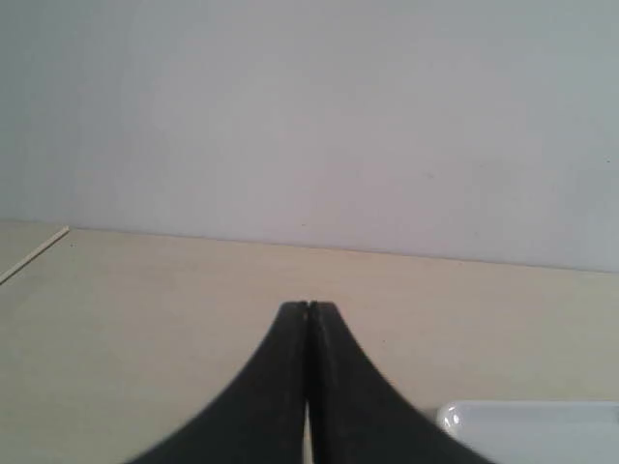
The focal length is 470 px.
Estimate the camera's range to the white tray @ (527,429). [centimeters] Somewhere near 41.5 cm.
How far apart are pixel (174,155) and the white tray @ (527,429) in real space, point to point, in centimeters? approx 53.4 cm
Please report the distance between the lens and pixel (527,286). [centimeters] Roughly 64.9 cm.
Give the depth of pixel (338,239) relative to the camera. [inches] Maybe 28.5 in.
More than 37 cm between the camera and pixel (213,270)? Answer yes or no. yes
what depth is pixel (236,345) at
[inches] 19.8 in or so.
